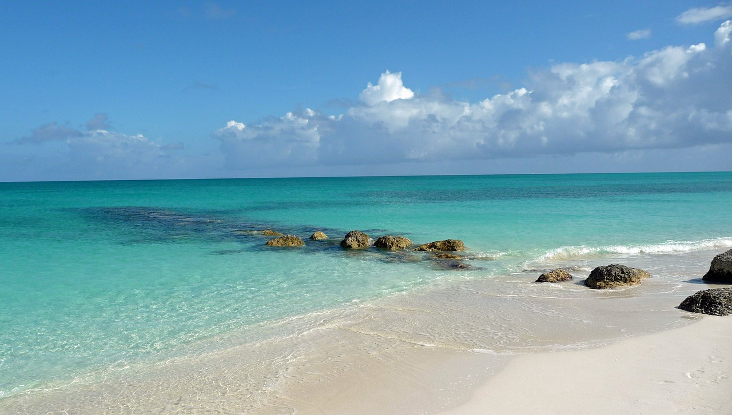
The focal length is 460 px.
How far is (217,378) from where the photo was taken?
652 centimetres

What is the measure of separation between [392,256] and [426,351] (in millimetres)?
9191

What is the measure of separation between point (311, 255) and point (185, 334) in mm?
8318

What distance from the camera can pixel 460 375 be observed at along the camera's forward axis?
628 cm

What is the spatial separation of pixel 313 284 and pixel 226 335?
157 inches

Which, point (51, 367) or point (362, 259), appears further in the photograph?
point (362, 259)

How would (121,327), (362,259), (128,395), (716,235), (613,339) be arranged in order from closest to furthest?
(128,395)
(613,339)
(121,327)
(362,259)
(716,235)

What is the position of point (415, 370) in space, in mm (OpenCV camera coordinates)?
(711, 2338, 6551)

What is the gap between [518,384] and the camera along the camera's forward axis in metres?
5.89

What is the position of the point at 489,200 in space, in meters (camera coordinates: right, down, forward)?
(12.99, -0.75, 48.06)

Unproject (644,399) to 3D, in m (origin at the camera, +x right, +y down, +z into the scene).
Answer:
(3.26, 2.25, 5.34)

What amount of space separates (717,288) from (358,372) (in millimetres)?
8073

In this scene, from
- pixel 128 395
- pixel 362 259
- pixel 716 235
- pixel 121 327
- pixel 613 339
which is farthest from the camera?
pixel 716 235

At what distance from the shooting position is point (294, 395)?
5867 millimetres

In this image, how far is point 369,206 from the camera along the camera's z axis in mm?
41156

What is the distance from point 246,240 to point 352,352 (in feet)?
45.8

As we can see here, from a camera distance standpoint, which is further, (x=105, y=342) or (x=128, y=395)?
(x=105, y=342)

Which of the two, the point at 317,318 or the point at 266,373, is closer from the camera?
the point at 266,373

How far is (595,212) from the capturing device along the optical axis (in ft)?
102

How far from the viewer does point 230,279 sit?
12.8 meters

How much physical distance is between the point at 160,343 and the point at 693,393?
8.07 metres

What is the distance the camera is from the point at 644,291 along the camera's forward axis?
10797 mm

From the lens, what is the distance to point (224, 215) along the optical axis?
33.2 metres
